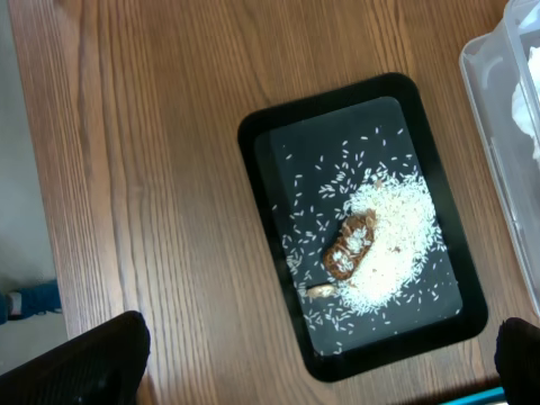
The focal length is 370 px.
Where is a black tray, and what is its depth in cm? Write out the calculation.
Location: (294, 133)
Endpoints: (321, 94), (402, 358)
Apparent size = sqrt((402 - 321)^2 + (358 - 94)^2) = 276 px
Physical size ≈ 28.7 cm
Distance = focal length * physical size / apparent size = 370 * 28.7 / 276 = 38.5 cm
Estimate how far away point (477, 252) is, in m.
0.39
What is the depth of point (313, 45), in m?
0.41
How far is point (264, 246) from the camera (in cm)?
39.2
